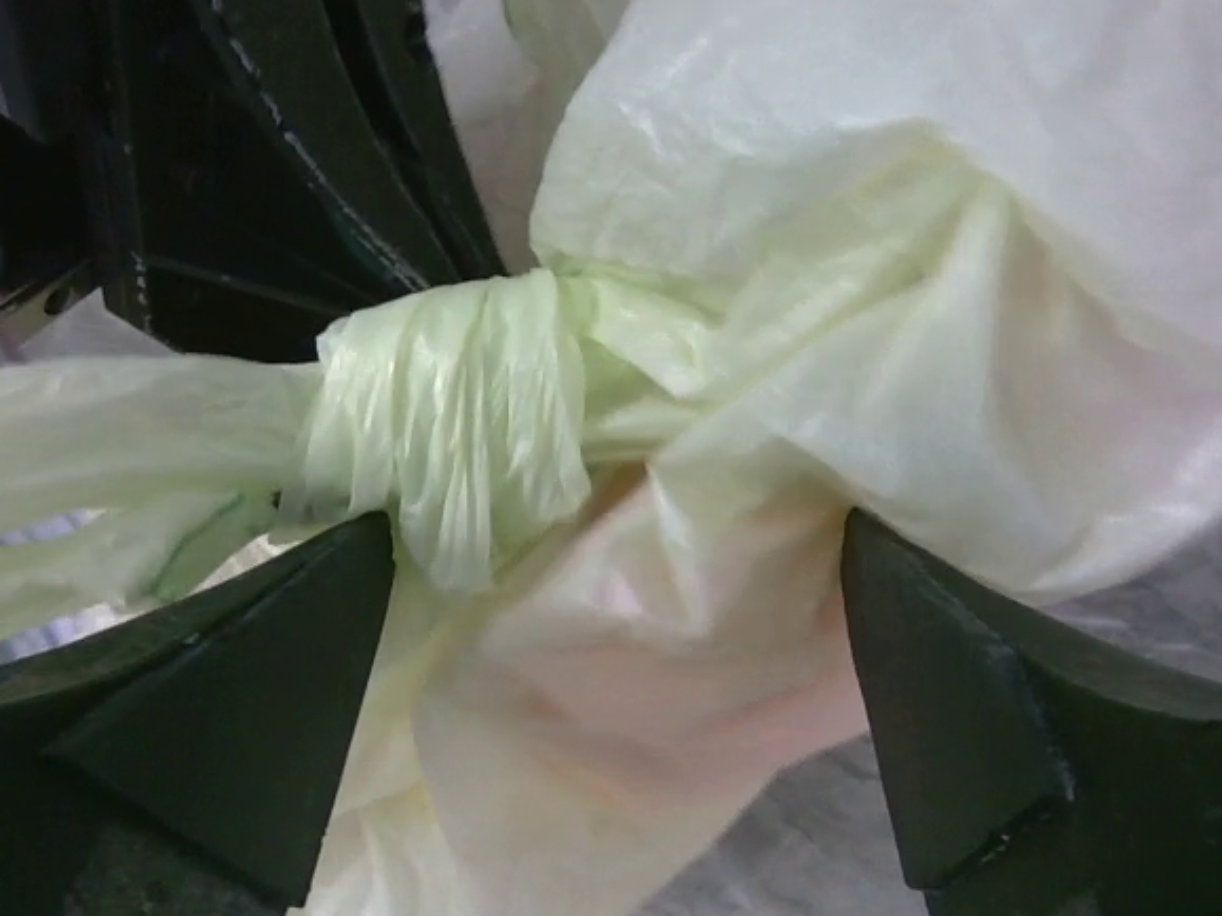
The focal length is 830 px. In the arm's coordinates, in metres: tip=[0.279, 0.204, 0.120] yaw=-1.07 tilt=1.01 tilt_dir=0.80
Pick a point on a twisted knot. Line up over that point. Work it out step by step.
Twisted knot: at (452, 423)
Going straight down, the gripper lands at: (611, 535)
Offset right in the image: about -0.012 m
Offset up in the image: about 0.018 m
Image right, in the arm's axes = (cos(yaw), sin(yaw)) = (cos(-1.07), sin(-1.07)) = (0.480, -0.877)
Image up, in the arm's axes = (-sin(yaw), cos(yaw)) = (0.877, 0.480)
Move = offset right * image right + offset up * image up = -0.012 * (0.480, -0.877) + 0.018 * (0.877, 0.480) = (0.010, 0.019) m
New position = tip + move = (0.279, 0.204) + (0.010, 0.019) = (0.289, 0.223) m
Length of the move = sqrt(0.010^2 + 0.019^2) = 0.021 m
Lined up to begin with (within 0.02 m)? 0.021 >= 0.02, so no
